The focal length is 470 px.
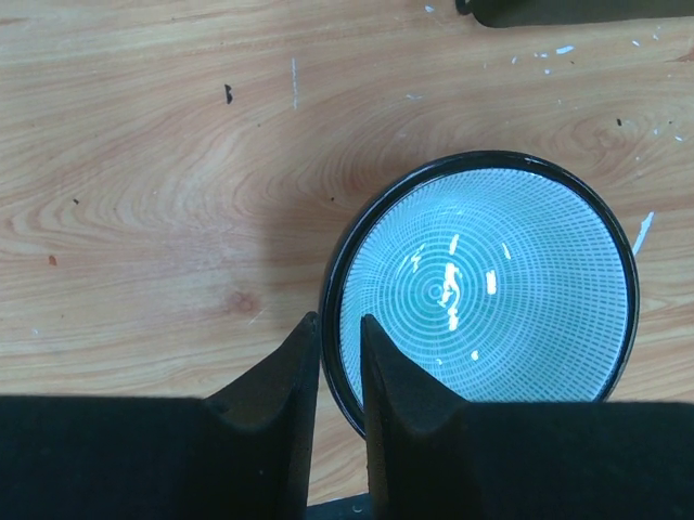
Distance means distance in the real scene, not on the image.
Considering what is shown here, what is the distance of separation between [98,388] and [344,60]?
192 mm

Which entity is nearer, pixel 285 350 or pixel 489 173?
pixel 285 350

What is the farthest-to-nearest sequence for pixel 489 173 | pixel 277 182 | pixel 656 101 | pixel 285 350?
pixel 656 101 > pixel 277 182 > pixel 489 173 > pixel 285 350

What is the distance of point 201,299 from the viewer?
220mm

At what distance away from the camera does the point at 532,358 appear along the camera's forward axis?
0.198 m

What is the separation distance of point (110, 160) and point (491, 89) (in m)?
0.179

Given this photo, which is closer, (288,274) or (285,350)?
(285,350)

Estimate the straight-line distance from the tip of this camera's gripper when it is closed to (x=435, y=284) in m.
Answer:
0.076

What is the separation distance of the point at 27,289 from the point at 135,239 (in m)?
0.053

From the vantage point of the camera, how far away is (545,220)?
7.24 inches

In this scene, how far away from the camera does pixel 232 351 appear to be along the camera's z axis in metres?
0.226

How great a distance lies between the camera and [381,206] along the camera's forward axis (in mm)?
157

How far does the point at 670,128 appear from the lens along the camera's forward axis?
0.242 metres

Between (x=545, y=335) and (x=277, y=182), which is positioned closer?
(x=545, y=335)

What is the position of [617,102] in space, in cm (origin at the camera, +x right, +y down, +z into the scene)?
(13.6, -7.9, 23.6)

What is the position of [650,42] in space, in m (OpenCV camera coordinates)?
(0.151, -0.108, 0.233)

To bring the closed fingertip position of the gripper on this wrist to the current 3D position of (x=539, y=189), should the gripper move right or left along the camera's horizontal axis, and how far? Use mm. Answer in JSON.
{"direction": "right", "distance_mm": 73}

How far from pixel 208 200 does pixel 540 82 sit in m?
0.169

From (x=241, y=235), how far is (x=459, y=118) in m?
0.118

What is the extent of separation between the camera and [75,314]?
8.37 inches

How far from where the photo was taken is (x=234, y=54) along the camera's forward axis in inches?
8.10

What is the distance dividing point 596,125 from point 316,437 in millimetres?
213

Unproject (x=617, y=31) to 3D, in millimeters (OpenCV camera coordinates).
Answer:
(133, -112, 230)

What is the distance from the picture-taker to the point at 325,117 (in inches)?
8.49

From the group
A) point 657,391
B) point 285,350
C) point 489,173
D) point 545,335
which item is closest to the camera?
point 285,350

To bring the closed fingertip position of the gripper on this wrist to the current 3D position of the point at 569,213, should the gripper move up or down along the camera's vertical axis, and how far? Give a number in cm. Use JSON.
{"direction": "up", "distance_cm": 3.7}

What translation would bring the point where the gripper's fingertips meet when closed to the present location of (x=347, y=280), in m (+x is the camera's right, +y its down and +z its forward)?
(0.003, -0.013, 0.012)
